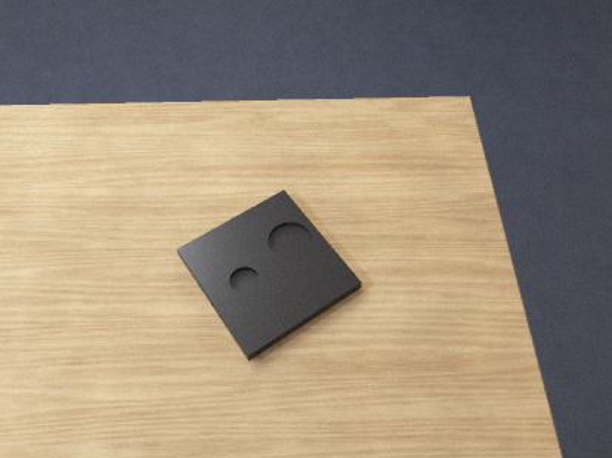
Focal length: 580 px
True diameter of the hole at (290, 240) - 1.6 in
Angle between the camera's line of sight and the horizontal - 58 degrees
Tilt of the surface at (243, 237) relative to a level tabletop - 0 degrees
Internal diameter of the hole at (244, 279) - 1.0 in
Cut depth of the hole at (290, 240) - 0.2 in
